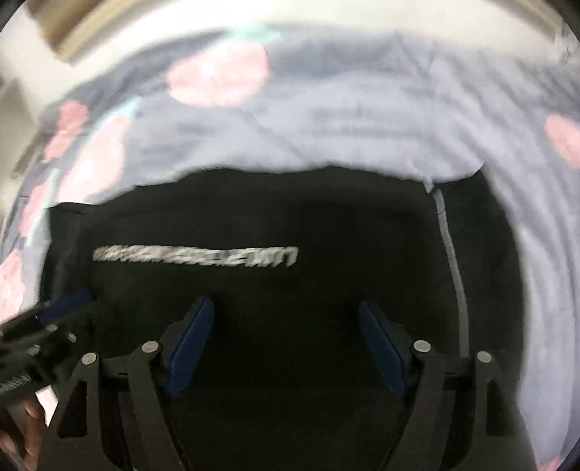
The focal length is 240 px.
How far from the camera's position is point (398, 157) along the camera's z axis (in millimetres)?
234

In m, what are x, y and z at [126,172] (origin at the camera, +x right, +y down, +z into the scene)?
(-0.250, -0.098, 0.290)

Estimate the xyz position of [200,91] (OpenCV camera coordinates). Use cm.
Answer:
(-15.6, -25.3, 33.5)

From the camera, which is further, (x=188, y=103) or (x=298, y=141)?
(x=188, y=103)

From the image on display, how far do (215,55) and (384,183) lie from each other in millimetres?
402

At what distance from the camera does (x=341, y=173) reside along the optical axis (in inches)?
8.65

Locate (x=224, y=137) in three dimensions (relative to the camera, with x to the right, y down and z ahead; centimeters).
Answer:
(-8.6, -13.0, 28.6)

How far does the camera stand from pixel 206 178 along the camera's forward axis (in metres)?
0.229

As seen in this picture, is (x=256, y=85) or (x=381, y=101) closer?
(x=381, y=101)

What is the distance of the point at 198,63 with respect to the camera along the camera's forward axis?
34.8 cm

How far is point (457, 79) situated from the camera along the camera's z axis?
25.9 centimetres

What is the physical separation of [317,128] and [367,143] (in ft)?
0.211

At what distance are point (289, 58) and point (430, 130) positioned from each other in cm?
25.9

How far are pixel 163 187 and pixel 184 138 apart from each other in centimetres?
11.0

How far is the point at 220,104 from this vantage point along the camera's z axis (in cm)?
31.7

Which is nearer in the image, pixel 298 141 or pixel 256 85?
pixel 298 141

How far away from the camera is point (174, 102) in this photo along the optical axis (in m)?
0.334

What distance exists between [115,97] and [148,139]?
1.077ft

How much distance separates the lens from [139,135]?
316mm

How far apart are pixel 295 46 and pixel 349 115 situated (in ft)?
0.634

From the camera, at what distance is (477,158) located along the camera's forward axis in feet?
0.698
